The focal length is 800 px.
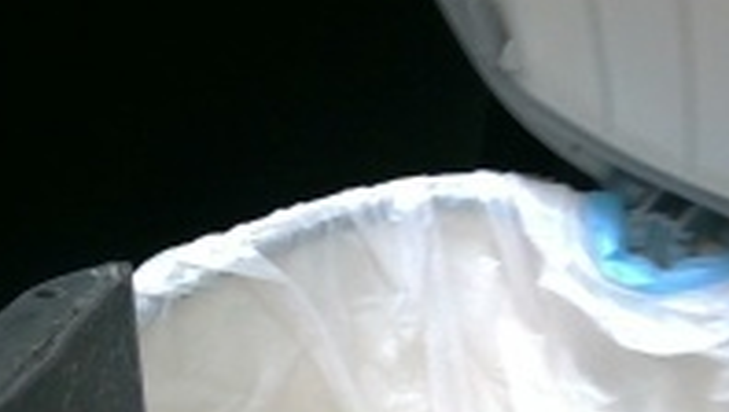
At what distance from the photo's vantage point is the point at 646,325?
0.810 feet

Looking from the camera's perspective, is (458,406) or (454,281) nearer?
(454,281)

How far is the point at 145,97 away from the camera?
935 millimetres

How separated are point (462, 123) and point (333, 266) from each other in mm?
872

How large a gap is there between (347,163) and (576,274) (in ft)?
2.710

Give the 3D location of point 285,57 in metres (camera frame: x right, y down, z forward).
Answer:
(-0.094, -0.179, 0.982)

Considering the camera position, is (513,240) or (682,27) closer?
(682,27)

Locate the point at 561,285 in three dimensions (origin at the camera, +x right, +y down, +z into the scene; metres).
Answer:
(0.067, 0.027, 0.270)

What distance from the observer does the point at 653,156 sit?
0.858 feet

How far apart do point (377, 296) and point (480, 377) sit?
0.062m

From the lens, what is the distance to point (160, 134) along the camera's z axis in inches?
37.81

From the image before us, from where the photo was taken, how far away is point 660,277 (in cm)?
25.3

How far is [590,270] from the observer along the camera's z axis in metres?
0.266

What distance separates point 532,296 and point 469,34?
9.9cm

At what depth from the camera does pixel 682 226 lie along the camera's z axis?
0.840 ft

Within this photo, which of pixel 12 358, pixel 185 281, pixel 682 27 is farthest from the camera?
pixel 185 281

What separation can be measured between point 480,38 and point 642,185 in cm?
7.8

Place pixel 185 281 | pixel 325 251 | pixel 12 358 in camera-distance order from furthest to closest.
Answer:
pixel 325 251 → pixel 185 281 → pixel 12 358

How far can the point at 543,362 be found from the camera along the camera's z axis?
306 millimetres

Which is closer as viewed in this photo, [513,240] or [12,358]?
[12,358]

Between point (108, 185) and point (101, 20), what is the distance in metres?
0.194

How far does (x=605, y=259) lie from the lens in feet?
0.874

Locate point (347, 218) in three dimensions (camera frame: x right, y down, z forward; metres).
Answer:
(-0.006, 0.005, 0.292)
